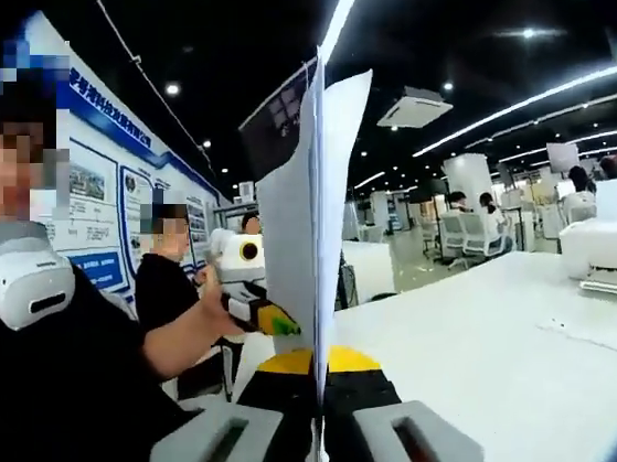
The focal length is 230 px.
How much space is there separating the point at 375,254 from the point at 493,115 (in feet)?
12.069

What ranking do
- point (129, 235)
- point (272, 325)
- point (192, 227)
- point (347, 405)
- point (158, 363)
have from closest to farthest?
point (347, 405), point (272, 325), point (158, 363), point (129, 235), point (192, 227)

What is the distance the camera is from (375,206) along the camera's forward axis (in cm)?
494.8

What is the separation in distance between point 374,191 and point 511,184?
3.011 m

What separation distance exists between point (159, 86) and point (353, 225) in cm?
369.9

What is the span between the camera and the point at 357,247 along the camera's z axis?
2.371 m

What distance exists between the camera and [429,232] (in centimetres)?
444.1

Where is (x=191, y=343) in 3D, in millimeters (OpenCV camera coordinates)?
(-211, 196, 340)

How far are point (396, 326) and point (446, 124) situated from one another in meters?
4.740

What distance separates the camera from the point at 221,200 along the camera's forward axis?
18.131ft

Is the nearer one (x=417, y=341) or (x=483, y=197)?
(x=417, y=341)

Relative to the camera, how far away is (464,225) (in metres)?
2.793

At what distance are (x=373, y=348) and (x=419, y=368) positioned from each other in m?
0.119

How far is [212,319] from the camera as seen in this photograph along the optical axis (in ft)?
1.090

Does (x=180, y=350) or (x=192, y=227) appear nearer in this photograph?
(x=180, y=350)

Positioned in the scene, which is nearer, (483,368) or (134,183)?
(483,368)

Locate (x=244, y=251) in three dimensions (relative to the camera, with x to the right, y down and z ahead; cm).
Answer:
(-8.6, 2.8, 30.3)

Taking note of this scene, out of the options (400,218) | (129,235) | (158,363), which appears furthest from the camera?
(400,218)

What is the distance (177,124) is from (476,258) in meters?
4.800

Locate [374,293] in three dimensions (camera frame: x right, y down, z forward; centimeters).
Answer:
(61.9, 58.8, 205.8)

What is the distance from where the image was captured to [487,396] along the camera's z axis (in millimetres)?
173

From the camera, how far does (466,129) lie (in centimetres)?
354.3

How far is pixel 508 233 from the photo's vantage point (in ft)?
7.765
